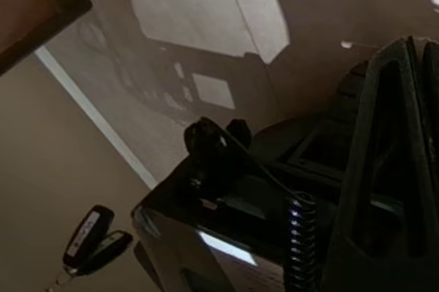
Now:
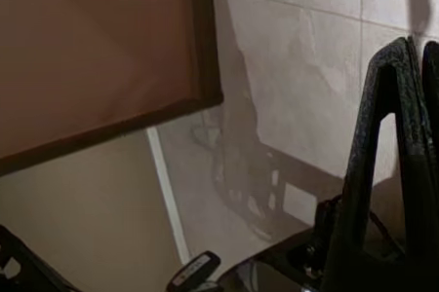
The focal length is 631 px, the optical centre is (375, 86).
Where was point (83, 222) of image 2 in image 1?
[9, 168]
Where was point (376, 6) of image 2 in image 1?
out of view
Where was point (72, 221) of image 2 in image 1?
out of view
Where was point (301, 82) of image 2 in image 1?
out of view
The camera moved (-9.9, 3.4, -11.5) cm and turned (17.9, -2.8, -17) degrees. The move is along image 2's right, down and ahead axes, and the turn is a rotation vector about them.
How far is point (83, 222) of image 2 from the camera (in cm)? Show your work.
Same point in image 1: (9, 168)
Lens distortion: small
Corrected for the turn = (9, 168) rotated by (-17.9, 2.8, 17) degrees = (-11, 259)
Parallax in x = -11 - 83 = -94 px
Pixels from centre = -11 - 375 = -386 px
Depth = (focal length × move right - pixels from centre × move ahead) / parallax = (631 × (-9.9) - (-386) × (-11.5)) / (-94) = (-6246.9 - 4439) / (-94) = -10685.9 / (-94) = 113.7 cm
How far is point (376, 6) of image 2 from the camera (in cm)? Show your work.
Same point in image 1: out of view, so can't triangulate
Estimated depth ≈ 75.5 cm
